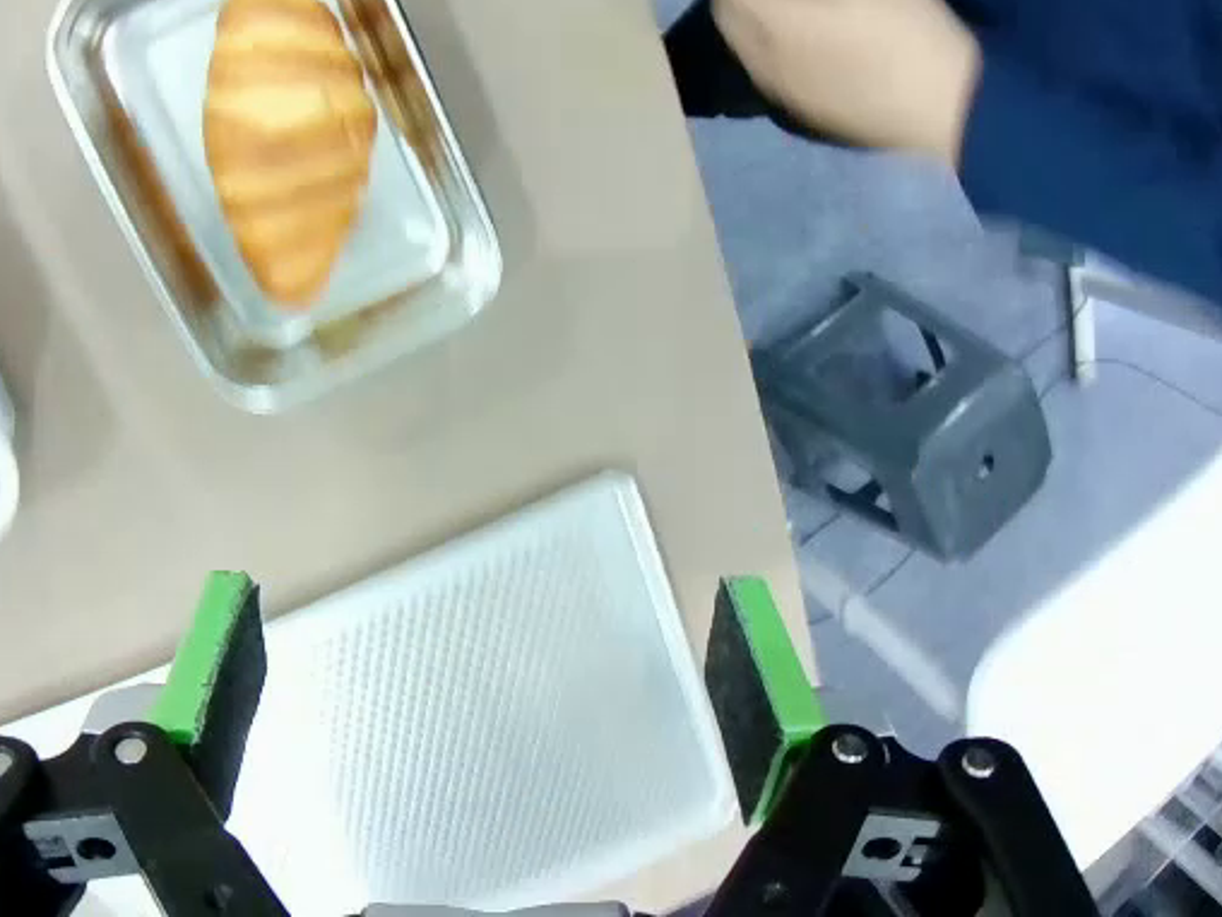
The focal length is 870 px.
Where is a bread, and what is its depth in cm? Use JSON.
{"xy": [287, 104], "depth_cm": 31.4}
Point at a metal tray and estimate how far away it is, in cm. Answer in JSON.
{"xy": [128, 51], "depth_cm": 33.3}
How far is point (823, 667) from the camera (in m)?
1.73
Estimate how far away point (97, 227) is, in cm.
35.5
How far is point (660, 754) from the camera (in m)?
0.52
